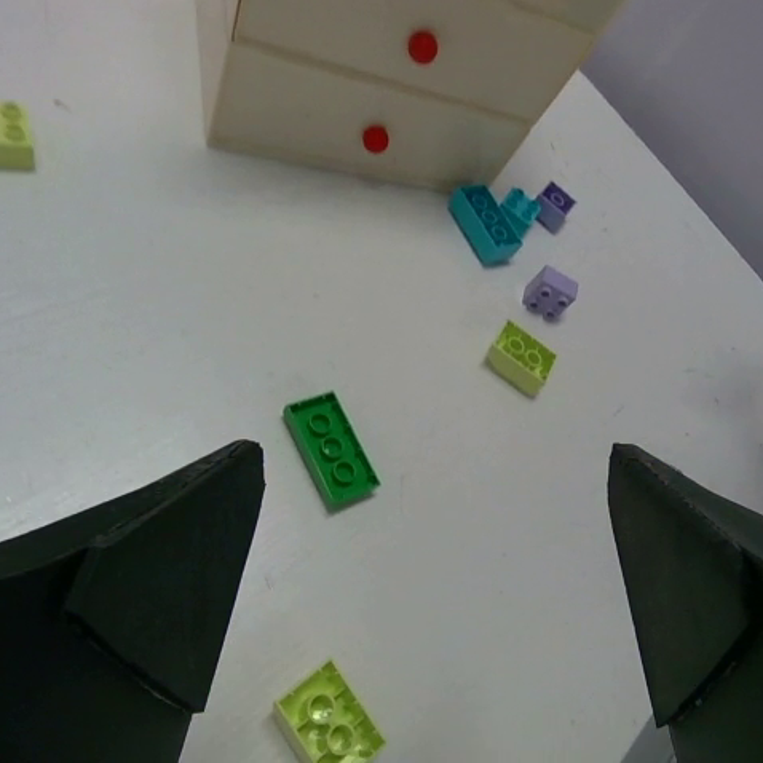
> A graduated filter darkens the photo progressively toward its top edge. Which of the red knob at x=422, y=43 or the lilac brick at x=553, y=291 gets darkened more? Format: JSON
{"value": "the red knob"}
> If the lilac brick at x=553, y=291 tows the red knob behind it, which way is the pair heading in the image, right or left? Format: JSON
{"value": "right"}
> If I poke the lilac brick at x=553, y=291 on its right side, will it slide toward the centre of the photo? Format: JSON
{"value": "yes"}
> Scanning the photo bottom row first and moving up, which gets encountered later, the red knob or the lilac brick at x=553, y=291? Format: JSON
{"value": "the red knob"}
